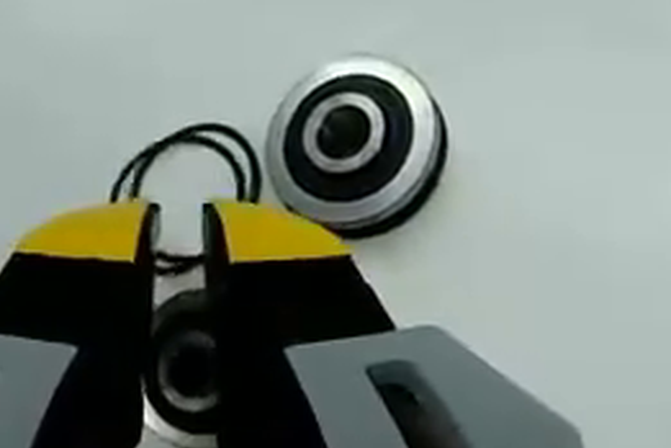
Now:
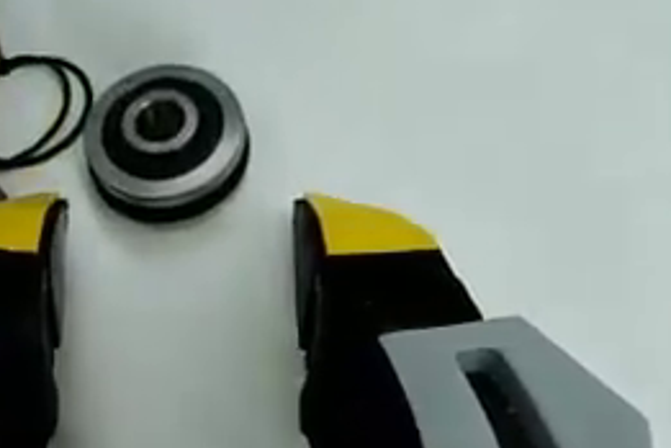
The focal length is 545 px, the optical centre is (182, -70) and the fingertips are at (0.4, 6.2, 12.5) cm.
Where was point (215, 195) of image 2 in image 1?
[427, 186]
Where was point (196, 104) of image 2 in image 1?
[371, 98]
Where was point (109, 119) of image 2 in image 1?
[289, 153]
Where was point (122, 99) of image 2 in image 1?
[291, 126]
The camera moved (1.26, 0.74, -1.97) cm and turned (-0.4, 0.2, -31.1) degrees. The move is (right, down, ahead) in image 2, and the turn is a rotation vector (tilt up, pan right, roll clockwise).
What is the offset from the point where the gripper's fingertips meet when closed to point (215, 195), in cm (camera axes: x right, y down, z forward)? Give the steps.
Same point in image 1: (427, 186)
Lens distortion: too large to triangulate
Depth by eye ~ 12.6 cm
Right of the camera ~ 0.8 cm
Down from the camera ~ 6.7 cm
From the fingertips = (right, down, depth) - fingertips = (0.8, 6.7, 12.6) - (0.4, 6.2, 12.5) = (0.4, 0.5, 0.1) cm
Between the fingers? yes
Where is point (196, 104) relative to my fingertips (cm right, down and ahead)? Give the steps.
Same point in image 1: (371, 98)
Lens distortion: noticeable, but triangulation still works here
Without the rotation = (371, 98) rotated by (0.4, -0.2, 31.1) degrees = (256, 167)
Disparity in y = 167 - 104 = 63 px
Pixels from centre = 167 - (-70) = 237 px
Depth = (focal length * move down - pixels from centre * move ahead) / disparity = (545 * 0.74 - 237 * (-1.97)) / 63 = (403.3 - (-466.89)) / 63 = 870.19 / 63 = 13.8 cm
Right of the camera ~ 0.4 cm
Down from the camera ~ 4.6 cm
From the fingertips = (right, down, depth) - fingertips = (0.4, 4.6, 13.8) - (0.4, 6.2, 12.5) = (0.0, -1.6, 1.3) cm
Between the fingers? maybe
